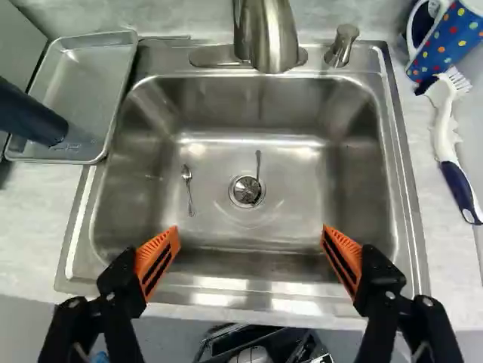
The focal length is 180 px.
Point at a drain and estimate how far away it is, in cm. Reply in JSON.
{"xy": [245, 190], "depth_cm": 54.8}
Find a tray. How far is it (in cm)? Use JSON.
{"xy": [81, 79], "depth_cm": 41.0}
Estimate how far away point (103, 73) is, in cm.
40.6
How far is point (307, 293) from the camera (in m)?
0.28
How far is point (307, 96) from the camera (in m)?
0.43
